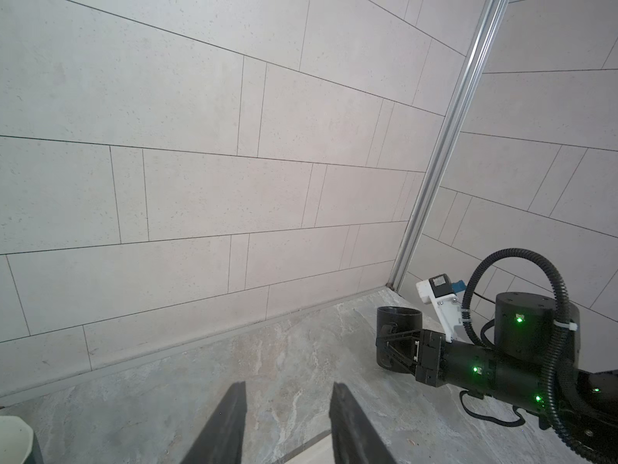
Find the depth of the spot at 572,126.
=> 22.4 inches.
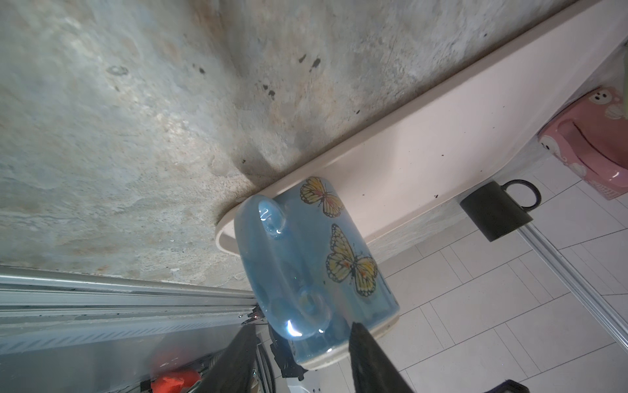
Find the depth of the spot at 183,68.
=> 3.5 inches.
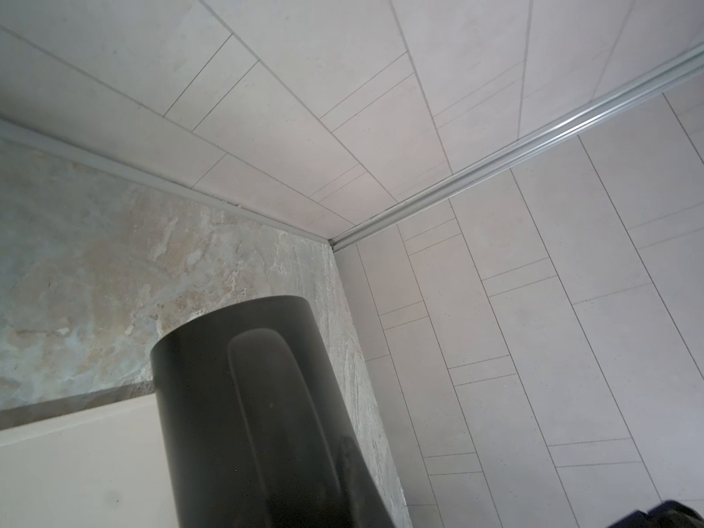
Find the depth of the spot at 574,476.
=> 24.5 inches.
